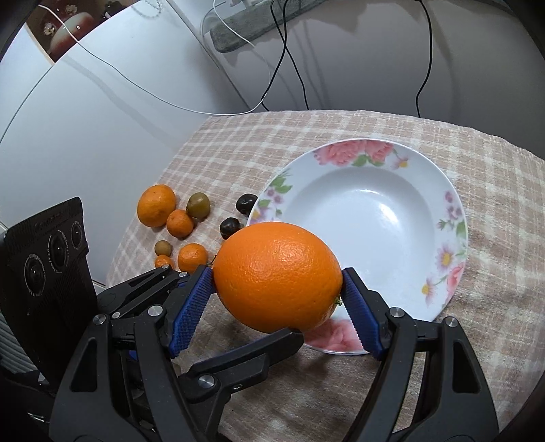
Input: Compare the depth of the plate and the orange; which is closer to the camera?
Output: orange
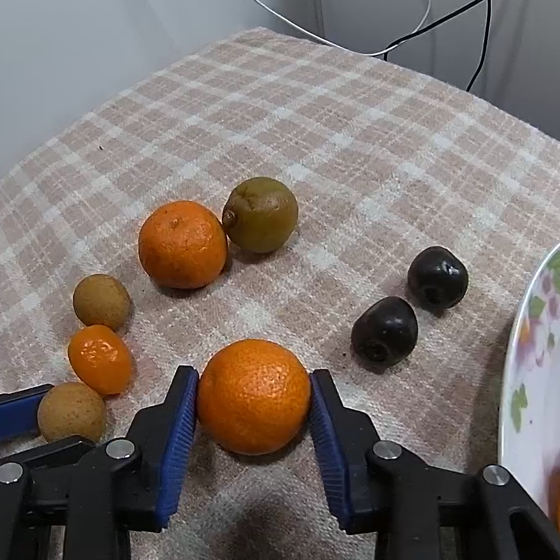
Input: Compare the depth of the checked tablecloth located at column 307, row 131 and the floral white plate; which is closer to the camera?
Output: floral white plate
